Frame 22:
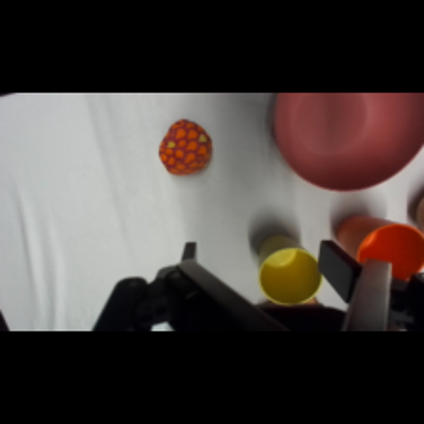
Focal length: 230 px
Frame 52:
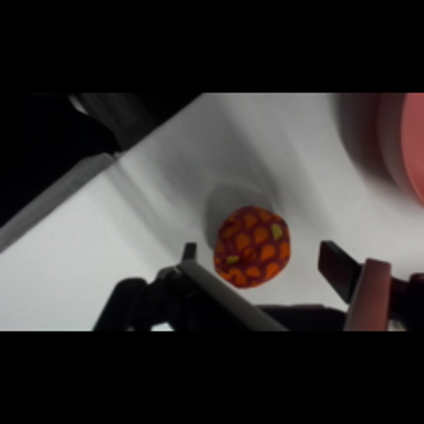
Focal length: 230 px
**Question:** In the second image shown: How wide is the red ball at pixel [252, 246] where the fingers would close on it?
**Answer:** 5.6 centimetres, roughly.

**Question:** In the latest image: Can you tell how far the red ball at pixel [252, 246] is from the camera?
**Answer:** Roughly 17.4 centimetres from the viewpoint.

